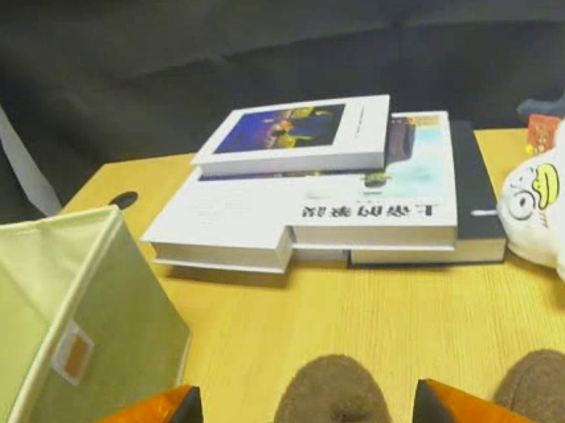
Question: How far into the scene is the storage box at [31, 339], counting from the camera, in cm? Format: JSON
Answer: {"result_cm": 42.0}

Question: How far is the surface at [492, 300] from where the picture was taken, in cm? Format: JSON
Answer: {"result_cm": 36.2}

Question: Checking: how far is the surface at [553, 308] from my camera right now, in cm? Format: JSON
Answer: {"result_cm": 33.0}

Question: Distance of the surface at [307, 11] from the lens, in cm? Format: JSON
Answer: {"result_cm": 66.1}

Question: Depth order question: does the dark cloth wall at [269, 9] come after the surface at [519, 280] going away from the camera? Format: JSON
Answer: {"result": true}

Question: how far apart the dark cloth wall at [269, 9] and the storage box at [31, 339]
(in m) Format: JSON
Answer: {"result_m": 0.670}

